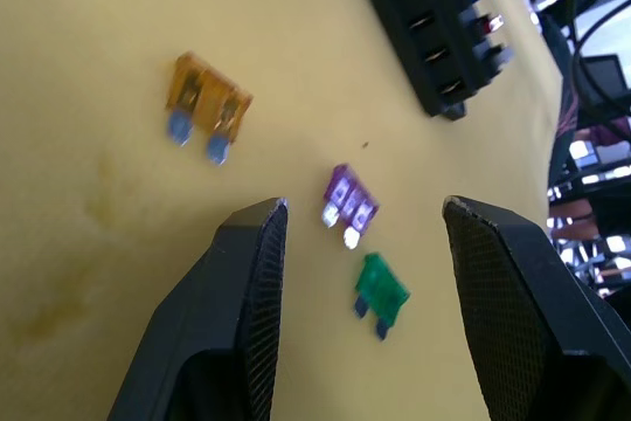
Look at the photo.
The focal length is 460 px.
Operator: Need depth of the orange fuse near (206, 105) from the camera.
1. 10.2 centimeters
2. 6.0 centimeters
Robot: 1.
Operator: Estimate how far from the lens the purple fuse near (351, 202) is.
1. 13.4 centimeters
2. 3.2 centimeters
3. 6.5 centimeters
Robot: 1.
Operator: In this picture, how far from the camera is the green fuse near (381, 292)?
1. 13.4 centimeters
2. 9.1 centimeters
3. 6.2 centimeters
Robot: 1.
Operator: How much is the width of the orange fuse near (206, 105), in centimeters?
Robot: 1.8 centimeters
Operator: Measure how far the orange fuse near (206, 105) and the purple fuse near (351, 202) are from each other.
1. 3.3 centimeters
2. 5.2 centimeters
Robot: 2.
